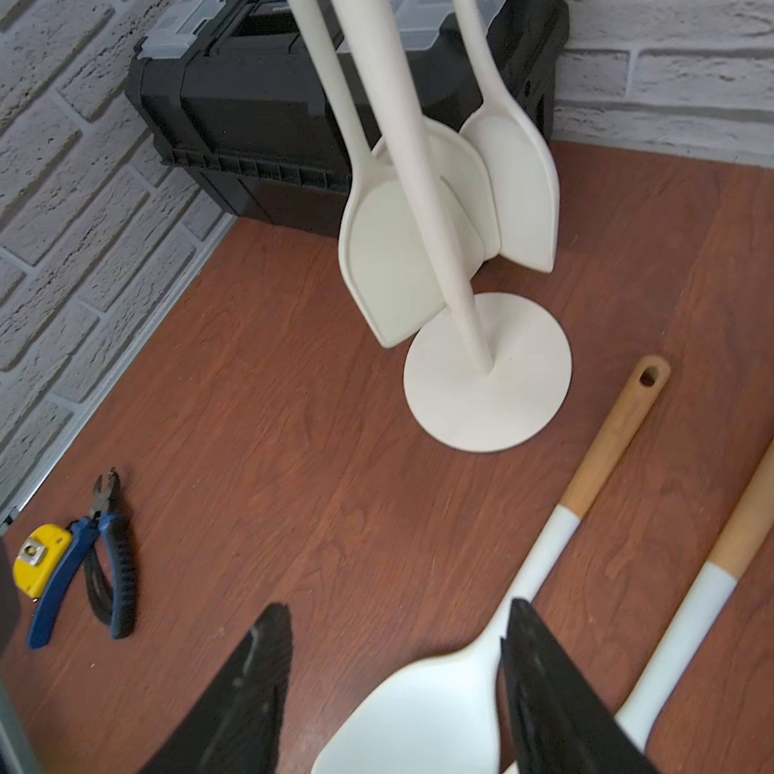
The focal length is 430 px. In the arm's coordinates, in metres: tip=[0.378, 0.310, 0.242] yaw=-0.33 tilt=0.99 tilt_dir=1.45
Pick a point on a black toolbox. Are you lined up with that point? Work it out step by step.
Black toolbox: at (233, 106)
Going straight down, the gripper lands at: (505, 630)
Offset right in the picture ≈ -0.182 m
Offset up in the picture ≈ 0.381 m
Picture right, in the arm's axes = (cos(yaw), sin(yaw)) = (cos(-0.33), sin(-0.33)) = (0.946, -0.324)
Picture up, in the arm's axes = (-sin(yaw), cos(yaw)) = (0.324, 0.946)
Move = offset right × picture right + offset up × picture up = -0.182 × (0.946, -0.324) + 0.381 × (0.324, 0.946) = (-0.049, 0.419) m
New position = tip + move = (0.378, 0.310) + (-0.049, 0.419) = (0.329, 0.729) m
Distance to move = √((-0.049)² + 0.419²) = 0.422 m
Lined up (within 0.02 m)? 0.422 ≥ 0.02, so no
